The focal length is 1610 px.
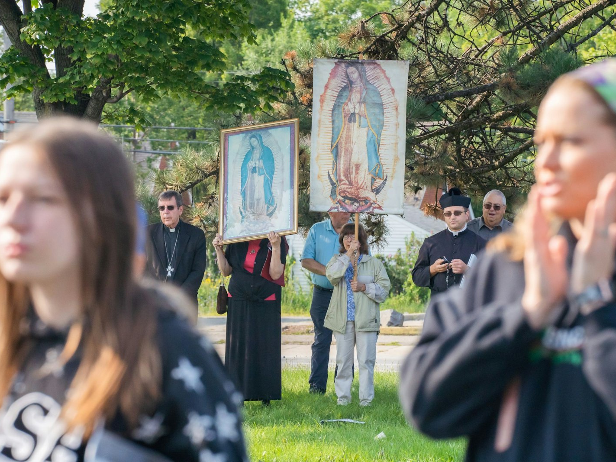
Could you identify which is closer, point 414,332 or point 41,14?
point 41,14

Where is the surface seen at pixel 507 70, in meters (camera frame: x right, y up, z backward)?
(1.83, 1.47, -14.74)

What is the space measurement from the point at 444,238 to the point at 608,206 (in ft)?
41.0

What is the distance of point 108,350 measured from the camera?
2.79 metres

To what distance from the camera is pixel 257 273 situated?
15.3 metres

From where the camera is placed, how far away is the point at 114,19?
16.3 meters

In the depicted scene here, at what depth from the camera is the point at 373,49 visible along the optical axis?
1719 centimetres

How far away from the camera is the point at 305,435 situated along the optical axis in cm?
1213

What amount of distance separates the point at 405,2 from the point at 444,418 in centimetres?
1518

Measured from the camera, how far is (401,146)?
14646 mm

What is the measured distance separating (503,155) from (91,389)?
51.2 feet

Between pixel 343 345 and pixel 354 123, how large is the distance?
7.23 feet

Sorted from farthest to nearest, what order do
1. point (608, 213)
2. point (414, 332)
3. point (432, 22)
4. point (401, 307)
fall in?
point (401, 307)
point (414, 332)
point (432, 22)
point (608, 213)

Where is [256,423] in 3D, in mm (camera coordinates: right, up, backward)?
(-430, -1609, -13436)

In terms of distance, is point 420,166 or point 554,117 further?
point 420,166

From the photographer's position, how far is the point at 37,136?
289cm

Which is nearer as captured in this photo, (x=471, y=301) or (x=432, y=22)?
(x=471, y=301)

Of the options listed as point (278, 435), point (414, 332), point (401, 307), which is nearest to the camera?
point (278, 435)

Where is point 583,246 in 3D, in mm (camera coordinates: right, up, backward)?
(473, -26, -2760)

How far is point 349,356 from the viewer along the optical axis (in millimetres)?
15409

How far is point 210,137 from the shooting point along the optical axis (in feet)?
57.8

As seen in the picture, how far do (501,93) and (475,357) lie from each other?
12067 mm

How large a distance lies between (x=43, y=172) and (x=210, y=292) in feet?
124
